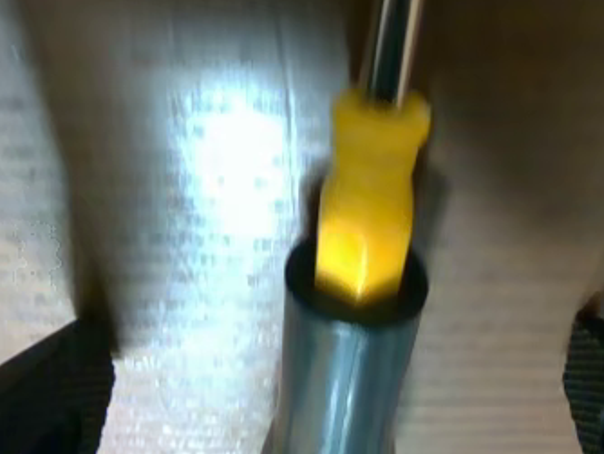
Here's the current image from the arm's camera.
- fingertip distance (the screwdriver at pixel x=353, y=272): 3.3 centimetres
